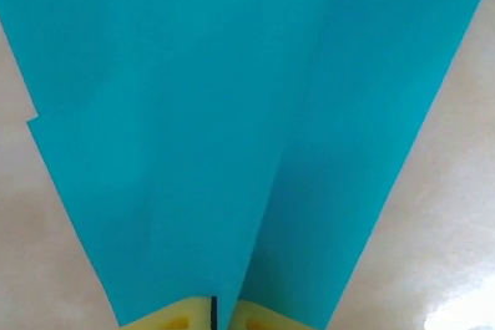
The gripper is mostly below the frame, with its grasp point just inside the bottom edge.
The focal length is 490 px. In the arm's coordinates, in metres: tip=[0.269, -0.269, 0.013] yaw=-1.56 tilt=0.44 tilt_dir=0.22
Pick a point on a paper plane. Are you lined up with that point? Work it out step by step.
Paper plane: at (236, 67)
Spot straight below the gripper: (220, 320)
Error right in the image ~ 0.004 m
Error up in the image ~ 0.050 m
Image right, in the arm's axes = (cos(yaw), sin(yaw)) = (cos(-1.56), sin(-1.56)) = (0.011, -1.000)
Image up, in the arm's axes = (-sin(yaw), cos(yaw)) = (1.000, 0.011)
Move = error right * image right + error up * image up = 0.004 * (0.011, -1.000) + 0.050 * (1.000, 0.011) = (0.050, -0.003) m
Goal = tip + move = (0.269, -0.269) + (0.050, -0.003) = (0.319, -0.272) m
Length of the move = sqrt(0.050**2 + (-0.003)**2) = 0.050 m
Lined up (within 0.02 m)? 0.050 >= 0.02, so no
